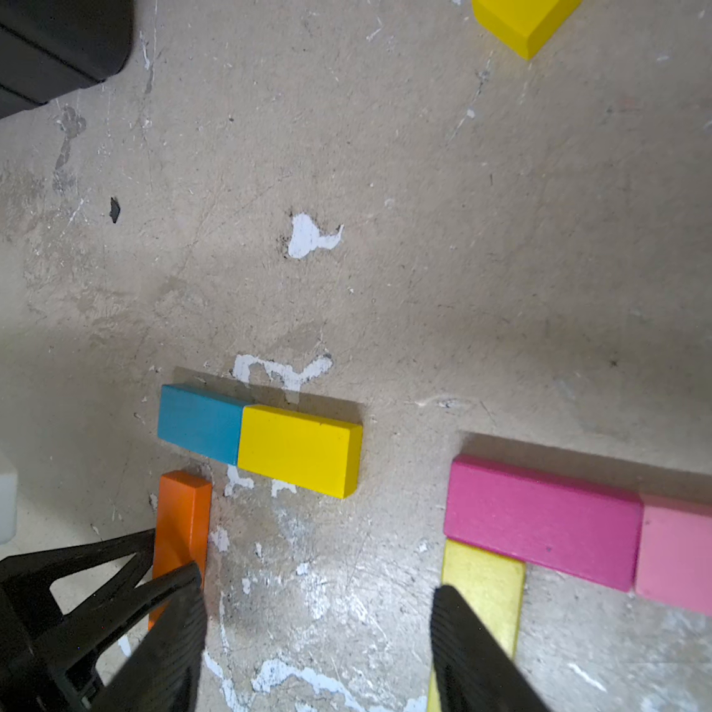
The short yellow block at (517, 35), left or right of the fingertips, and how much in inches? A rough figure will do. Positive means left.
-3
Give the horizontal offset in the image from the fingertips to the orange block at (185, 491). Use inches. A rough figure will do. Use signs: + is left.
3
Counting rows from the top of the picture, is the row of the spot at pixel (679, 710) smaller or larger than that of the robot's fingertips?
larger
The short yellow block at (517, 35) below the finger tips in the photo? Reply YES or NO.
NO
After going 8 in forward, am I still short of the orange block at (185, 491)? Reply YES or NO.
NO
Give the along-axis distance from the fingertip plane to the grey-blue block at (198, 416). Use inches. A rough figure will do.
5
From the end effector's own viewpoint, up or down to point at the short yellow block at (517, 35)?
up
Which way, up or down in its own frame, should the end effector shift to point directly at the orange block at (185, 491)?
down
